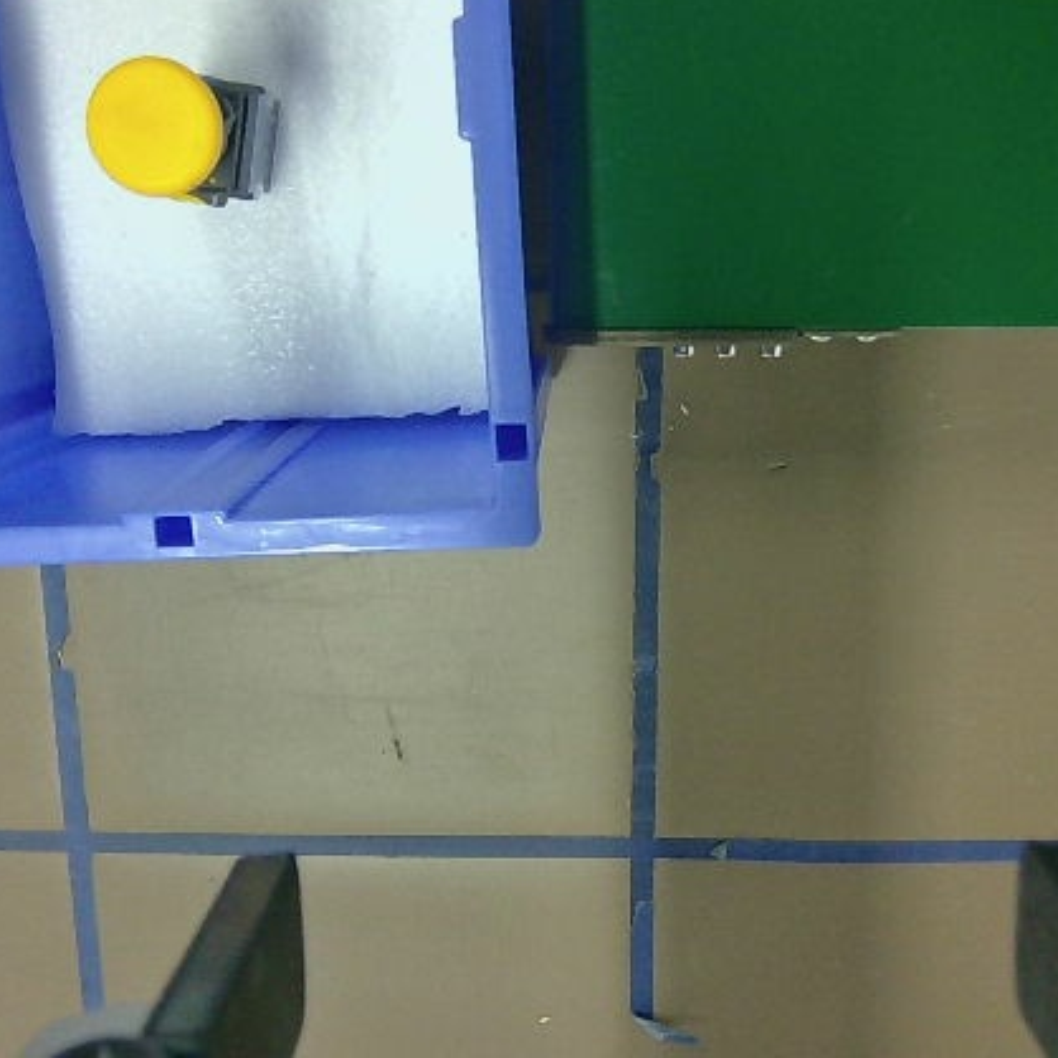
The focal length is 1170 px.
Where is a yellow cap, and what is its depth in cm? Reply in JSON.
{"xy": [155, 122], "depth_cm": 31.9}
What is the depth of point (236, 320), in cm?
40.2
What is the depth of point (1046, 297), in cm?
36.1
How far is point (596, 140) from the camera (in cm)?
35.3
